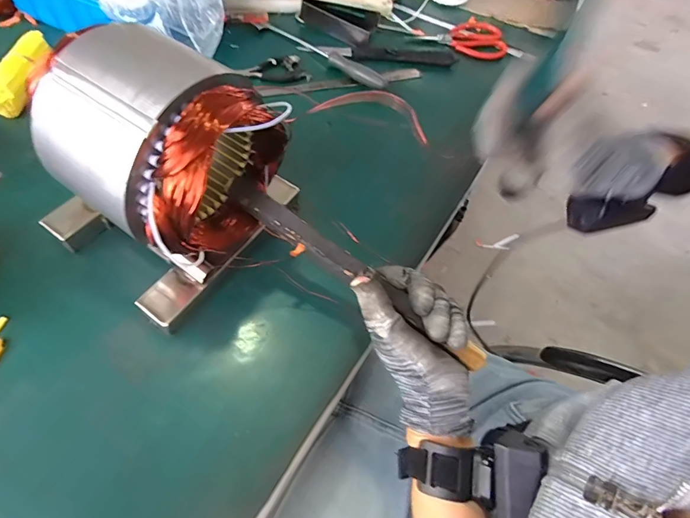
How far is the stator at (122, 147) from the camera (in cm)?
34.2
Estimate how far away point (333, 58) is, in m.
0.616
